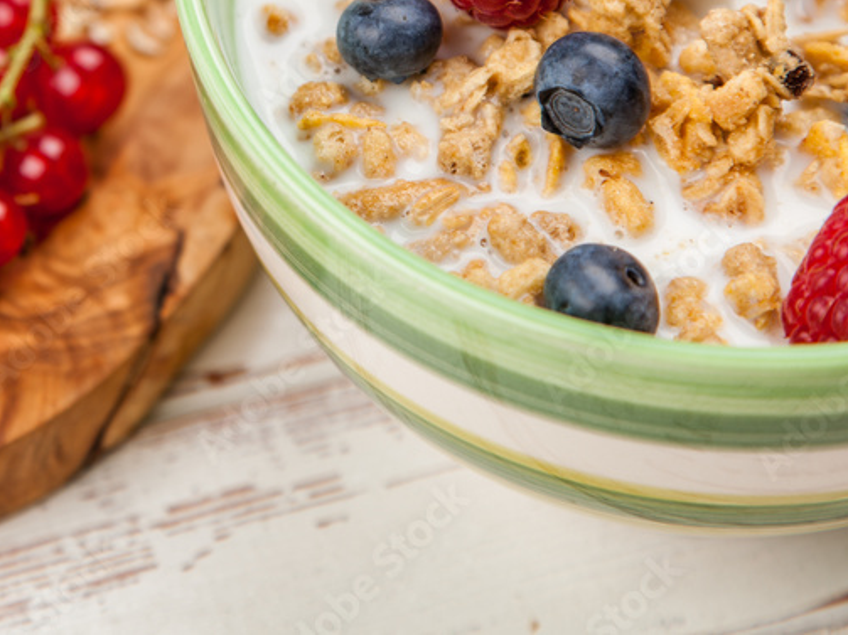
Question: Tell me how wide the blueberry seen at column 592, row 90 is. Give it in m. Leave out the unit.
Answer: 0.013

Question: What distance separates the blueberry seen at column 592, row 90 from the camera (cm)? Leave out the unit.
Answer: 25.0

